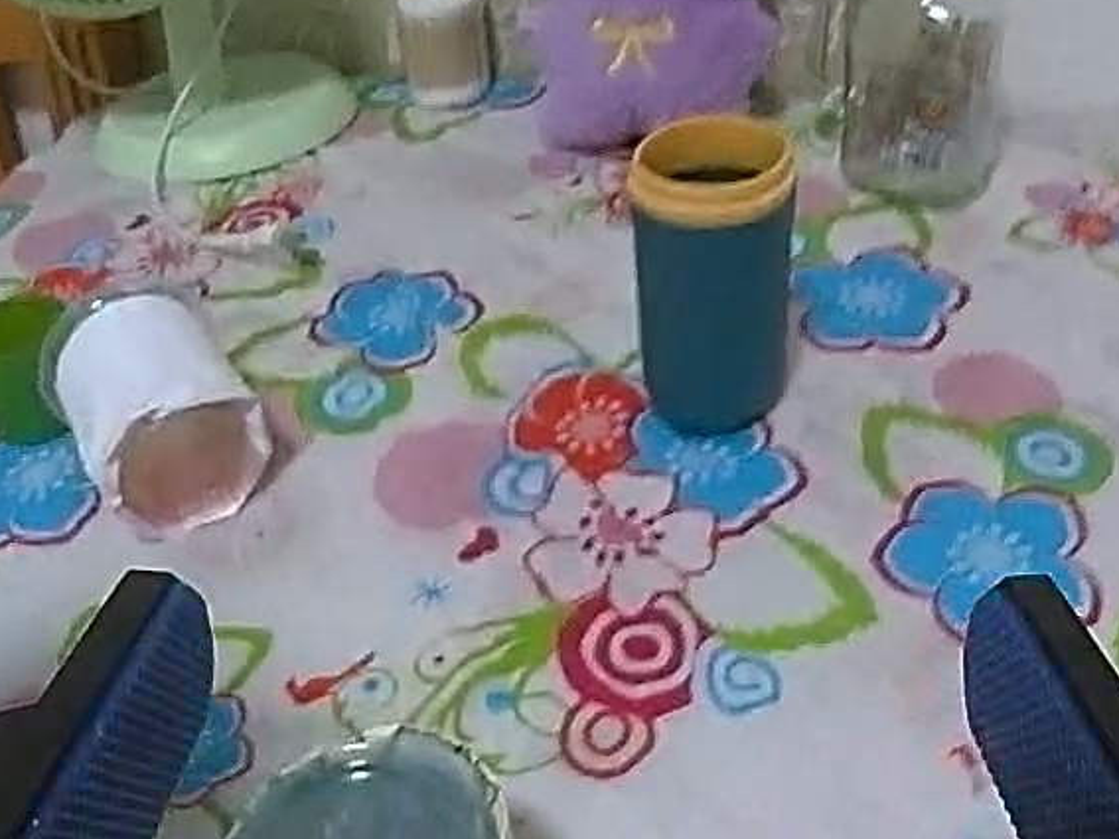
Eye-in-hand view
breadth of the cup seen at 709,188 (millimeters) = 55
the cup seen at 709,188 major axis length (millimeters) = 121
